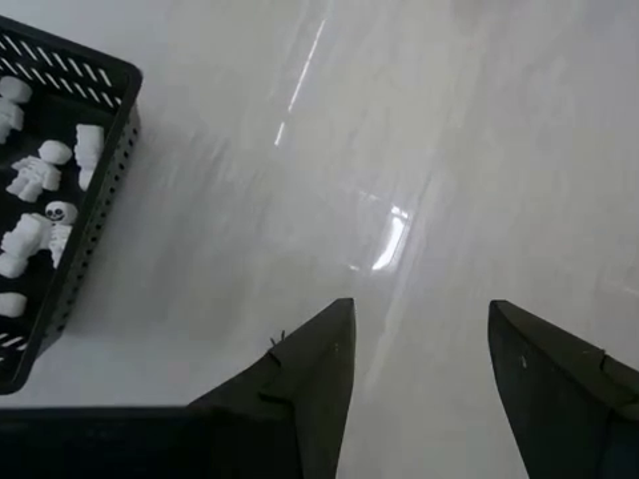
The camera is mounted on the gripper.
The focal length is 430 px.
Operator: Is the black basket at [75, 266] positioned less than 90 mm from the arm's fingertips? Write 1 for yes and 0 for no.
Robot: 0
